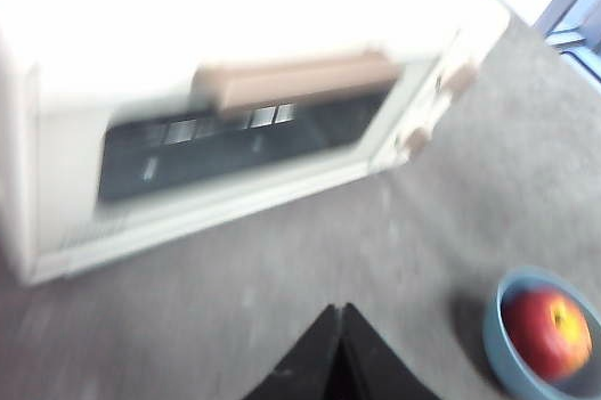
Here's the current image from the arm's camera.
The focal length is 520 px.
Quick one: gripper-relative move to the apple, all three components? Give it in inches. right 6.7 inches / down 7.3 inches / forward 10.4 inches
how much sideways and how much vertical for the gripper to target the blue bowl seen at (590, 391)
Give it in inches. right 8.2 inches / down 9.4 inches
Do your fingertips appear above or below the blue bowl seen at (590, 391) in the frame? above
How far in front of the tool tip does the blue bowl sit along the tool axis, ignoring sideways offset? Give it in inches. about 9.7 inches
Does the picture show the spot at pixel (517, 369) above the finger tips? no
